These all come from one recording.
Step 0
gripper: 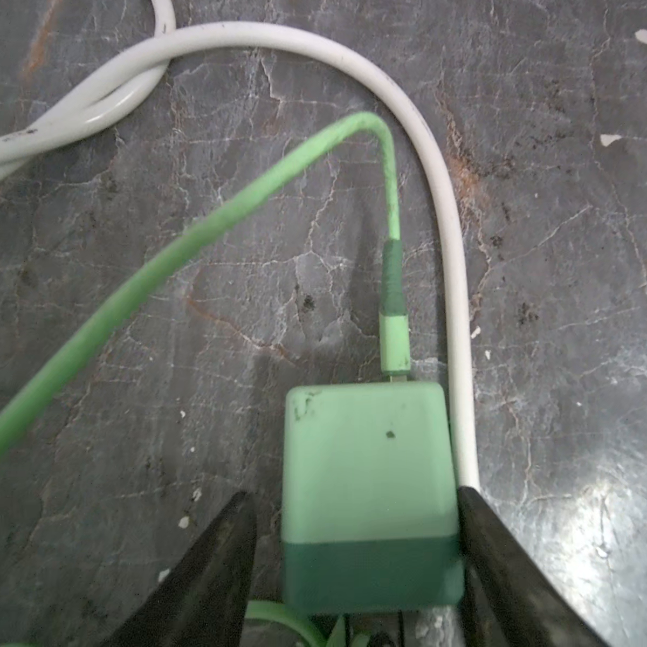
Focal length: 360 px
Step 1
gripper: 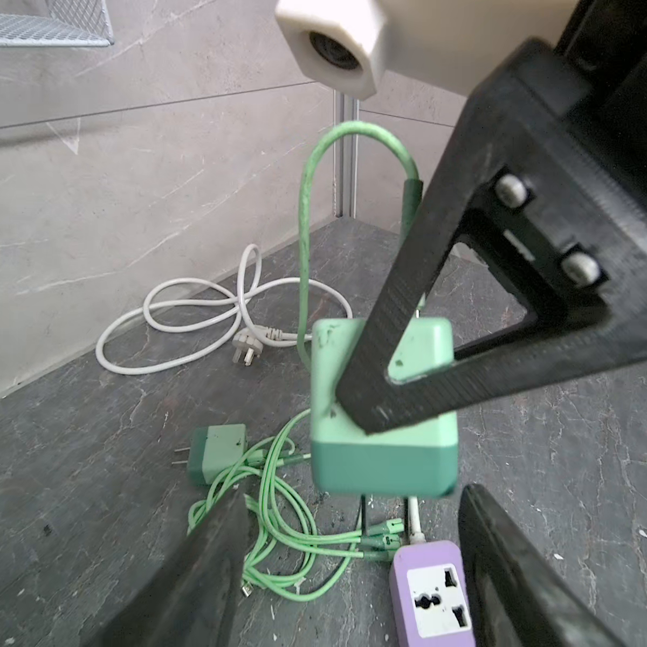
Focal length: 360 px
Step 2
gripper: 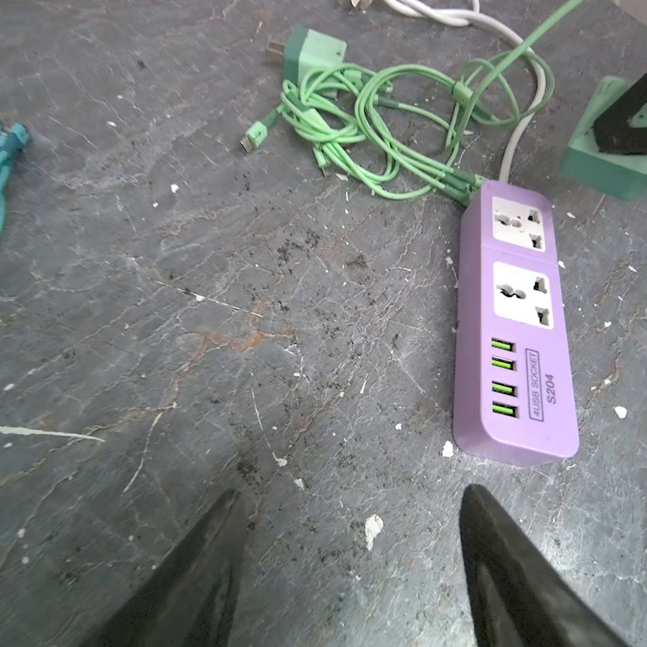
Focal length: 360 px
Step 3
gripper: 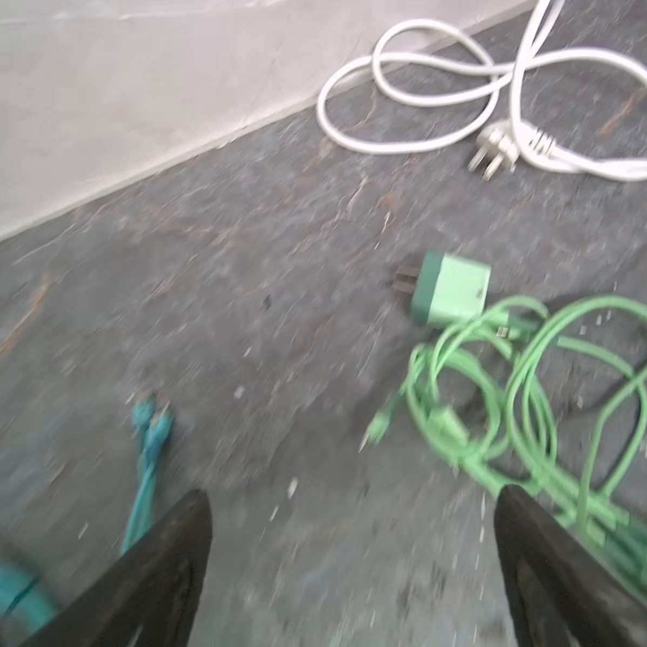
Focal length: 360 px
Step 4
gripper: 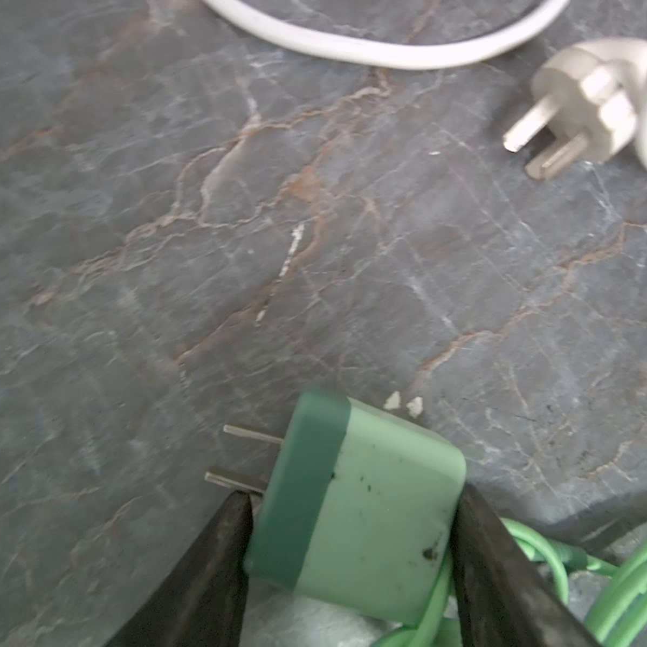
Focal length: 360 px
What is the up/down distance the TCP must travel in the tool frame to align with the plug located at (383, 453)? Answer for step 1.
0.4 inches up.
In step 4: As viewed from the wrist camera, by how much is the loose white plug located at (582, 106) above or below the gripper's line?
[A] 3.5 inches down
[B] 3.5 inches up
B
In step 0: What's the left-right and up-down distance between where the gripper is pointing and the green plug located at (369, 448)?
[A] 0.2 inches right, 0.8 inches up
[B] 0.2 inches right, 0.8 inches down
A
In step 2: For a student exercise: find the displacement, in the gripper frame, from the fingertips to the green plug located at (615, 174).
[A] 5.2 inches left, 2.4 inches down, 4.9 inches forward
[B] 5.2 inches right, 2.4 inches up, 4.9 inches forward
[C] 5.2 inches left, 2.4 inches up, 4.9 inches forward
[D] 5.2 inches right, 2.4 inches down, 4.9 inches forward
B
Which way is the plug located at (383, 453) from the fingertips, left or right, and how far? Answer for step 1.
0.3 inches right.
